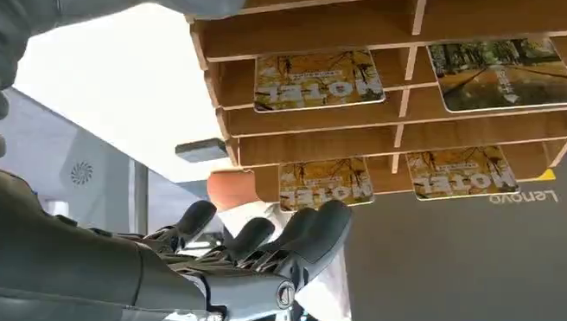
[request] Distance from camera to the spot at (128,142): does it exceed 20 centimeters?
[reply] Yes.
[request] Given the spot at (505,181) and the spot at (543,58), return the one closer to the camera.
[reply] The closer one is the spot at (543,58).
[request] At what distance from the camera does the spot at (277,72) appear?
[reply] The depth is 16.3 centimeters.
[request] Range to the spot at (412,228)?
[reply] Depth: 35.1 centimeters.
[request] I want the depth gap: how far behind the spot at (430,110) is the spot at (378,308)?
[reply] Estimated 11.7 centimeters.
